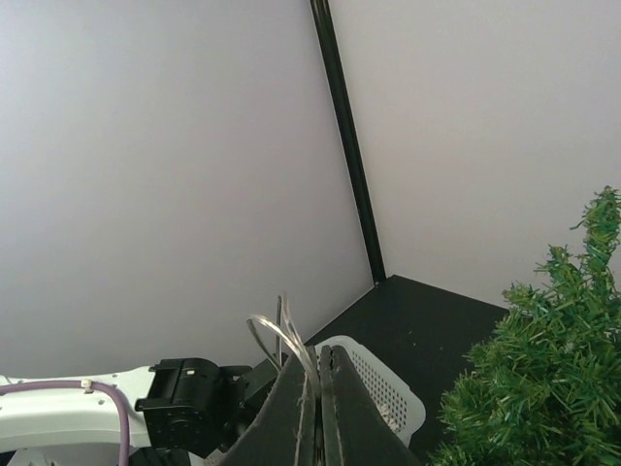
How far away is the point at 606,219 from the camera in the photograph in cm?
25.8

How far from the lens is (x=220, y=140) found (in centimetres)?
78.4

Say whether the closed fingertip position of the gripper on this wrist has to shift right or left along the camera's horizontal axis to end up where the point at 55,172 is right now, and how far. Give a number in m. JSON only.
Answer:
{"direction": "left", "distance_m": 0.413}

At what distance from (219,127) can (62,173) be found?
298mm

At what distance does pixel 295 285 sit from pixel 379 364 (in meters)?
0.350

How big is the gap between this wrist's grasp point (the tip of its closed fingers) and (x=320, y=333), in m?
0.902

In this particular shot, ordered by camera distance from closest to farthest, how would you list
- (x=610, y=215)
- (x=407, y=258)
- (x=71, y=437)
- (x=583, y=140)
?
(x=610, y=215) < (x=71, y=437) < (x=583, y=140) < (x=407, y=258)

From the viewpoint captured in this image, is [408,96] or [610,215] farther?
[408,96]

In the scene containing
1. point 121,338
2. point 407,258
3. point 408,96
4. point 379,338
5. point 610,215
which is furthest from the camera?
point 407,258

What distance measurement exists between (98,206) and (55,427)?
1.329 feet

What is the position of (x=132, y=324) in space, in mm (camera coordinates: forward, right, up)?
(729, -337, -175)

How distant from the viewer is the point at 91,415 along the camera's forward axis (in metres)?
0.353

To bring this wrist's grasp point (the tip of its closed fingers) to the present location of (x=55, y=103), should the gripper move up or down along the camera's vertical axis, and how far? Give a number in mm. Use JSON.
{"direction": "up", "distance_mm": 243}

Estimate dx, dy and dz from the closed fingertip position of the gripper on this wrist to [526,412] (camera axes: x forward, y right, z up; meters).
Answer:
(0.218, 0.181, -0.115)

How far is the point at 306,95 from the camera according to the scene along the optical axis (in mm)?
900

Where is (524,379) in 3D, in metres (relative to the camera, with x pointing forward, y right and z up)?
(0.320, 0.185, -0.123)

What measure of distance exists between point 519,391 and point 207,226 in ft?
2.074

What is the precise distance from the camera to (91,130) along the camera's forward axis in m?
0.636

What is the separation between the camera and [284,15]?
827mm

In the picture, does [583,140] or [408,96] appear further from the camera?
[408,96]

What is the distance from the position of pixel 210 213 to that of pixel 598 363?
2.220ft

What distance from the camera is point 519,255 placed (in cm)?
78.8

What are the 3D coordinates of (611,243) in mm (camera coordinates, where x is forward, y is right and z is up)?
(264, 215, -6)

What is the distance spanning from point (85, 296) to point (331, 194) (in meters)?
0.605

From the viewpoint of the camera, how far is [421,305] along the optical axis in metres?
0.960

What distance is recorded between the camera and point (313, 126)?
3.054ft

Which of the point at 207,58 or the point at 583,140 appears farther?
the point at 207,58
